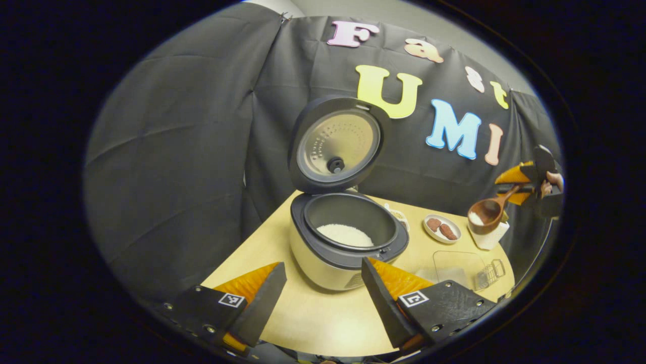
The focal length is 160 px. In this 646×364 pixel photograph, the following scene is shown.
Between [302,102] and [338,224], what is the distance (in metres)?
0.698

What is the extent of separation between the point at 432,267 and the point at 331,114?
23.25 inches

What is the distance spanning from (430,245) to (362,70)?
986 millimetres

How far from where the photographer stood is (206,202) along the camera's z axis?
624 millimetres

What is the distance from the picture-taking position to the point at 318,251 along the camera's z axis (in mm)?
255

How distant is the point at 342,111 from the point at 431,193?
824mm

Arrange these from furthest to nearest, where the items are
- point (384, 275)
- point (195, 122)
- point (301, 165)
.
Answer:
1. point (195, 122)
2. point (301, 165)
3. point (384, 275)

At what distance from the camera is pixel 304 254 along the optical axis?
28.4 cm

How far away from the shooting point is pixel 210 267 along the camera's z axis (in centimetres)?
64.9

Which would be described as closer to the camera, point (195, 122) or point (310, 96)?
point (195, 122)

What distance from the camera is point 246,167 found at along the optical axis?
0.907m

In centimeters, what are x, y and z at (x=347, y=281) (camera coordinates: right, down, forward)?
(4.5, 19.8, 25.3)

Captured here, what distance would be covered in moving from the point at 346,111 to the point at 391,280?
12.68 inches

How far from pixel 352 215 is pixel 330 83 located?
741mm

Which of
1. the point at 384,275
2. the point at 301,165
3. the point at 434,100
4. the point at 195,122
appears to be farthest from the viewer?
the point at 434,100

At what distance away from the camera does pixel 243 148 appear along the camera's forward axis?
2.525 ft

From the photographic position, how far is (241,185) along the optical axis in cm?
84.2

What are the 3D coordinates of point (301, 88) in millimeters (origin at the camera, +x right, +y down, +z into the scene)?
(-119, -596, 693)

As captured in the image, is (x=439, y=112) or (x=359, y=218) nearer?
(x=359, y=218)

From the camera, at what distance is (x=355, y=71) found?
620 mm

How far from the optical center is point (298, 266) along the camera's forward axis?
0.364 metres

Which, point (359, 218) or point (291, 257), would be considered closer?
point (291, 257)

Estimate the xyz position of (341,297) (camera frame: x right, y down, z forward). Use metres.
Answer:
(0.041, 0.282, 0.287)
